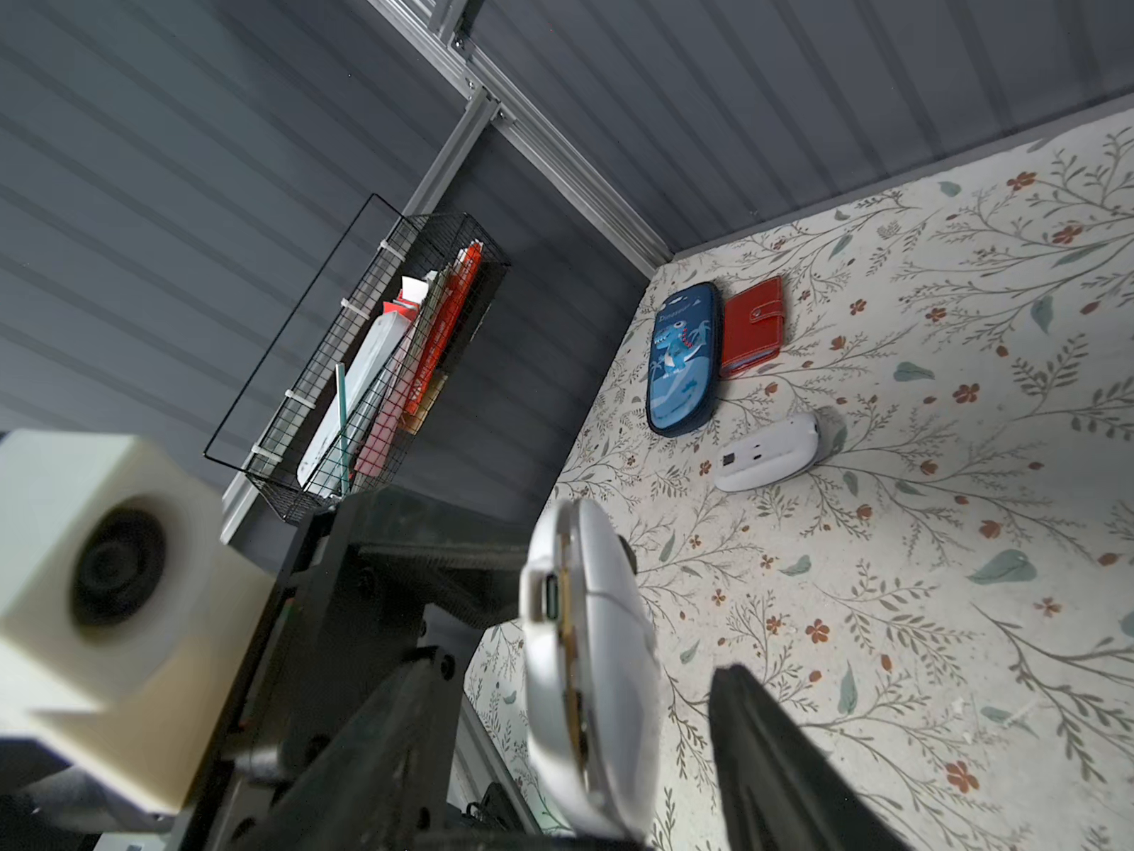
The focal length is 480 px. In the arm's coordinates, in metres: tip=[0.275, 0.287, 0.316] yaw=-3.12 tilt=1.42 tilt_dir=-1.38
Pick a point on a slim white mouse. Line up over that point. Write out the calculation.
Slim white mouse: at (584, 615)
Going straight down, the gripper lands at: (578, 689)
Error right in the picture ≈ 0.015 m
Error up in the picture ≈ 0.004 m
Picture right, in the arm's axes = (cos(yaw), sin(yaw)) = (cos(-3.12), sin(-3.12)) = (-1.000, -0.022)
Picture up, in the arm's axes = (-sin(yaw), cos(yaw)) = (0.022, -1.000)
Move = error right × picture right + error up × picture up = 0.015 × (-1.000, -0.022) + 0.004 × (0.022, -1.000) = (-0.015, -0.004) m
Target = tip + move = (0.275, 0.287) + (-0.015, -0.004) = (0.260, 0.283) m
Distance to move = √((-0.015)² + (-0.004)²) = 0.016 m
Already lined up (within 0.02 m)? 0.016 < 0.02, so yes
